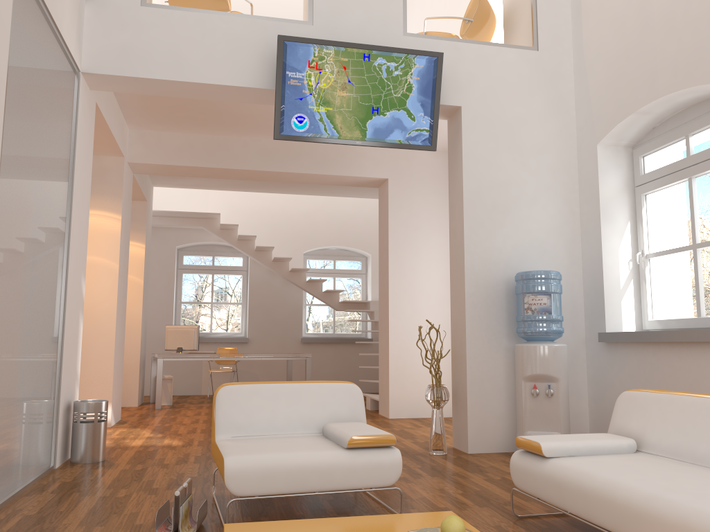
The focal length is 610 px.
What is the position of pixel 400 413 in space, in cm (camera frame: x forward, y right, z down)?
(748, 55, 180)

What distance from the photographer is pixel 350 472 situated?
310 cm

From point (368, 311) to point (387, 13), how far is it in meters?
5.64

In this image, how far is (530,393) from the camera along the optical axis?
4881mm

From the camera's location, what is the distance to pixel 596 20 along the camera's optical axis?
540cm

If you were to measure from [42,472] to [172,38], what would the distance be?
3.40 m

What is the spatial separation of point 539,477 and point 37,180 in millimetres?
3368

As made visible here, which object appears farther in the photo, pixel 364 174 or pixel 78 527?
pixel 364 174

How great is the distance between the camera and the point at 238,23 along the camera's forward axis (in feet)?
16.8

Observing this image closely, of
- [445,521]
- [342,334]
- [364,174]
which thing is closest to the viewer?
[445,521]

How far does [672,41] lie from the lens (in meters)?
4.47

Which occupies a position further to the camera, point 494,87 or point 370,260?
point 370,260

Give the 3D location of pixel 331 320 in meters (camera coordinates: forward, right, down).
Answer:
(13.56, -0.53, 1.20)

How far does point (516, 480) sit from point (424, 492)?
79cm

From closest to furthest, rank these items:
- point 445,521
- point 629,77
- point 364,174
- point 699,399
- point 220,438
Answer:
point 445,521, point 699,399, point 220,438, point 629,77, point 364,174

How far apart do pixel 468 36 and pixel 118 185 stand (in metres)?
4.10

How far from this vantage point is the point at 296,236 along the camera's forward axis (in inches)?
453

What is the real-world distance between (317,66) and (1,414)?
335cm

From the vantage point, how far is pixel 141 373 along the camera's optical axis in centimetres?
901

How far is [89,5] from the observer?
16.0ft

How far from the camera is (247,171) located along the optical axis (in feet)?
24.7

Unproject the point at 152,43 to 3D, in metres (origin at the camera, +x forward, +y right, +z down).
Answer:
(4.93, -1.62, -1.79)
